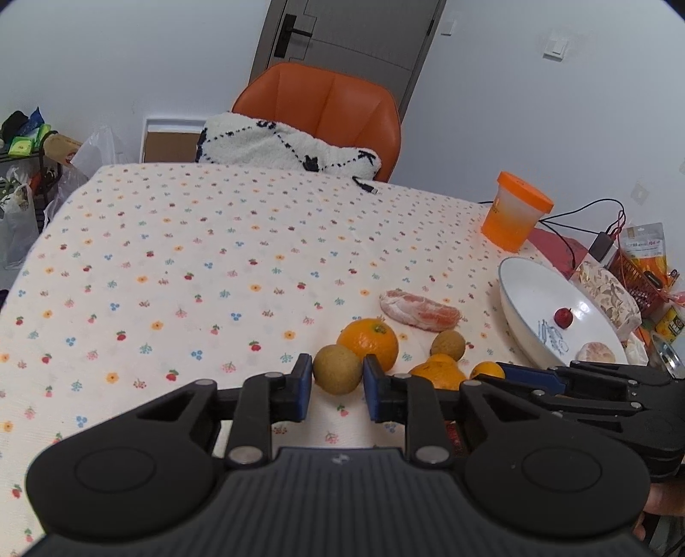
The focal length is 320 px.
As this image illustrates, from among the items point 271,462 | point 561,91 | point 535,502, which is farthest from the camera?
point 561,91

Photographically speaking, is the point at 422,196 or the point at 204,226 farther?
the point at 422,196

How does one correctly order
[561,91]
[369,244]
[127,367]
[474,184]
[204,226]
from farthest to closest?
1. [474,184]
2. [561,91]
3. [369,244]
4. [204,226]
5. [127,367]

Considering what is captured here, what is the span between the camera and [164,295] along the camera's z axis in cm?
20.1

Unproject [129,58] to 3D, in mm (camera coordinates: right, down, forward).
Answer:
(-981, -1057, 948)

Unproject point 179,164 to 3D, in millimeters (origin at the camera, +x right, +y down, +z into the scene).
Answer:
(-216, -164, 370)

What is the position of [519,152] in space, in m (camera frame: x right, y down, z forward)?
(0.690, -0.513, 1.006)

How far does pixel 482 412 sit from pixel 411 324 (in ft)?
0.58

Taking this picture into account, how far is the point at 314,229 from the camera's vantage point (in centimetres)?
32.7

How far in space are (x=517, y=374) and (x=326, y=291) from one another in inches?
6.19

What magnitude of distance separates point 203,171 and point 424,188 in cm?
136.3

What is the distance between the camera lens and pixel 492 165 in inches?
44.87

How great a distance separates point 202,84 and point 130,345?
1537mm

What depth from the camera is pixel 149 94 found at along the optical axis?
112.2cm

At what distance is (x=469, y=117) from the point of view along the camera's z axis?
1.22m

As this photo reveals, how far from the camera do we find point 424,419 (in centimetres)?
7.6

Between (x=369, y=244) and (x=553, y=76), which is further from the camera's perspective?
(x=553, y=76)

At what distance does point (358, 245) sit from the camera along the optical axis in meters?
0.33

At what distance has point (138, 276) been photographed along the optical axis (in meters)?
0.21

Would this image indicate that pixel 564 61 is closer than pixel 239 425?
No

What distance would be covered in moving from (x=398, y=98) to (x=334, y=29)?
0.56 m

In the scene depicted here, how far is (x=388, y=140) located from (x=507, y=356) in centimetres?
70.5

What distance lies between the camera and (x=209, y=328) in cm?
19.4
